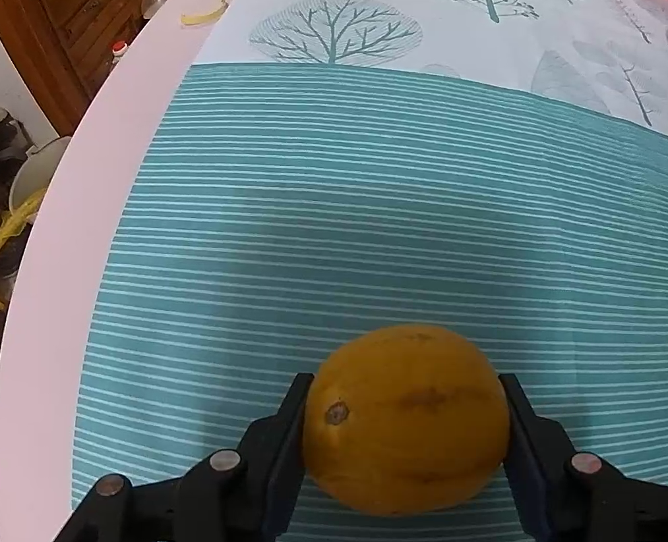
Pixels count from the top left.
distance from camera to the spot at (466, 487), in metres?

0.082 metres

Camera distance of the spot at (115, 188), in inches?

6.6 inches

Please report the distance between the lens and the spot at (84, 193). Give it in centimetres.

16.7 centimetres

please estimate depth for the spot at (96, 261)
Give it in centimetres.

15.2 centimetres

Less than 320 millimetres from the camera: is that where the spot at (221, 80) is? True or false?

True

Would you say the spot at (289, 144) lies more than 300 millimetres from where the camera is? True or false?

False

